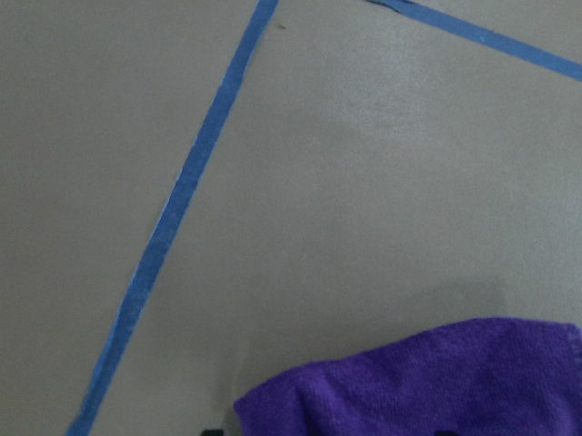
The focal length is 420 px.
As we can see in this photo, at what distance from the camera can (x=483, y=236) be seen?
20.4 cm

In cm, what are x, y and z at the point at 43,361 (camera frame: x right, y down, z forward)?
(-10.4, 6.0, 17.5)

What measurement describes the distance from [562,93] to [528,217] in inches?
2.93

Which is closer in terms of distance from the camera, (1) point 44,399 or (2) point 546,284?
(1) point 44,399

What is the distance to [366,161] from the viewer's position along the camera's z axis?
0.207 meters

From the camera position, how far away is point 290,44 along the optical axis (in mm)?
216

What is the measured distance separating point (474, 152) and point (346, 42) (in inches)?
3.41

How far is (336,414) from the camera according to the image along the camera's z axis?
146 mm

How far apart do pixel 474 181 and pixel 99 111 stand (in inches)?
7.29

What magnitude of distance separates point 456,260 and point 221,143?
0.125m

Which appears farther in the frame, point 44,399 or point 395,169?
point 395,169

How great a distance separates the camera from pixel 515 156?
0.214 metres

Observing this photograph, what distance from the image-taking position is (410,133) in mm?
212

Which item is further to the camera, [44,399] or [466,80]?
[466,80]

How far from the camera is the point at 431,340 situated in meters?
0.155

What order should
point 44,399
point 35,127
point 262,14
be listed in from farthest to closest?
1. point 262,14
2. point 35,127
3. point 44,399

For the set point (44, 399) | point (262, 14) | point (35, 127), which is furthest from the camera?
point (262, 14)

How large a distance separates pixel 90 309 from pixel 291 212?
0.320 feet

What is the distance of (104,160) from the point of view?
19.5cm

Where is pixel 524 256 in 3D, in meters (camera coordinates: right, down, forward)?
(0.113, 0.019, 0.204)

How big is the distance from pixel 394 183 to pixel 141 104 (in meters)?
0.128

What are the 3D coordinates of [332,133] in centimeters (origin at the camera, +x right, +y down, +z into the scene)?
(2.0, -4.1, 20.8)

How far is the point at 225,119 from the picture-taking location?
20.4 centimetres
